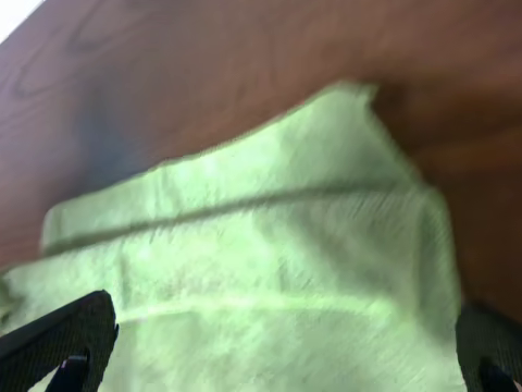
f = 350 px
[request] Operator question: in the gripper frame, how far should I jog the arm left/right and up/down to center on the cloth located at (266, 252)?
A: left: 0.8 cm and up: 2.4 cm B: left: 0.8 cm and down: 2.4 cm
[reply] B
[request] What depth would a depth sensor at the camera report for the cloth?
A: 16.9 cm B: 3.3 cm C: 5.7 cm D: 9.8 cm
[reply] A
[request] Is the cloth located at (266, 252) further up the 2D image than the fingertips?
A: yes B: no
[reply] A
